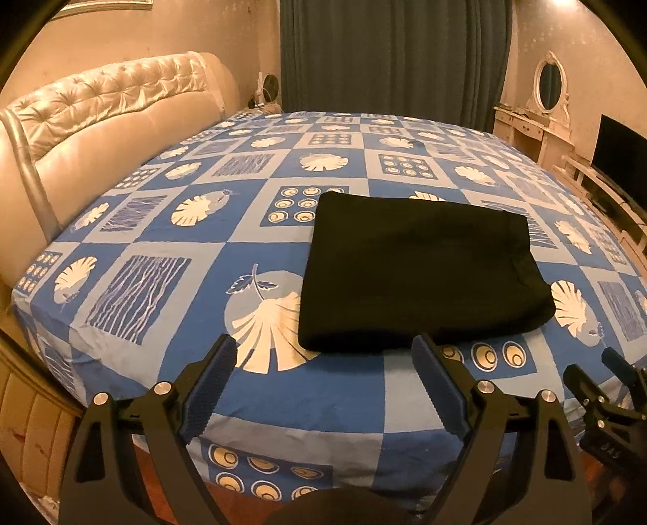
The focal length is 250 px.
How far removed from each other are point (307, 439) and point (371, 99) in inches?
121.47

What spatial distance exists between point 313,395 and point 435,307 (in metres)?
0.134

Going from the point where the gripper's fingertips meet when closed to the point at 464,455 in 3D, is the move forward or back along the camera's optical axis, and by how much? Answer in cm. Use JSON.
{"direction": "back", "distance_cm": 9.0}

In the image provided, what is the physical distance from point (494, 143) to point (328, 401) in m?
1.528

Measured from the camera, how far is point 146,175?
66.8 centimetres

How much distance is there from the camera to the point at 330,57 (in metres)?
2.058

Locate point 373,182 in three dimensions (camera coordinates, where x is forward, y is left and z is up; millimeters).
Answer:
(507, -108, 189)

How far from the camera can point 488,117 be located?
2.150 metres

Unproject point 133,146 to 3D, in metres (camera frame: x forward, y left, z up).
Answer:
(0.683, 0.762, 0.493)

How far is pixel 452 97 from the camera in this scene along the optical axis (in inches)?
83.88

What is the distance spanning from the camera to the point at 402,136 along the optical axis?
2.854 ft

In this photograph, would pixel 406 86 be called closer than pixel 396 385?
No

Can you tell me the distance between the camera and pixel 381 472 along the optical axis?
0.151m

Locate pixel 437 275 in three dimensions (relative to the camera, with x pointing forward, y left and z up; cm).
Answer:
(23.4, -11.6, -0.6)

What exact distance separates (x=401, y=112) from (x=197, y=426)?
3.162 m

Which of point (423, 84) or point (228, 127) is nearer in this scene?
point (228, 127)

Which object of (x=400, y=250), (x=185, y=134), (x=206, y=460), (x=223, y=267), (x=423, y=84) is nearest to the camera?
(x=206, y=460)

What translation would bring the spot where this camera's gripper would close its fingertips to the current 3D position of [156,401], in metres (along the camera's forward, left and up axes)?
(-0.074, 0.052, -0.007)

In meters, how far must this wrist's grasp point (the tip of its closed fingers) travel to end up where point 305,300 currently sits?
0.096

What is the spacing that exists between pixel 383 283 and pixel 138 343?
0.285 m

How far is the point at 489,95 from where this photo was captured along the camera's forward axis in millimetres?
1953

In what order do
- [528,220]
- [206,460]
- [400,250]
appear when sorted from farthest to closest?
[528,220] → [400,250] → [206,460]

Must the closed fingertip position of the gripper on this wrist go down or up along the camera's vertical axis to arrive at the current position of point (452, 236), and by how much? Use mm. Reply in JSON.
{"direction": "up", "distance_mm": 74}

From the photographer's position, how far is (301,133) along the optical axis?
88.1cm

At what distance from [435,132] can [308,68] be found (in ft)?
7.046

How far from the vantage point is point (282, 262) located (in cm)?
32.1

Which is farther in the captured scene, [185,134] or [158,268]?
[185,134]
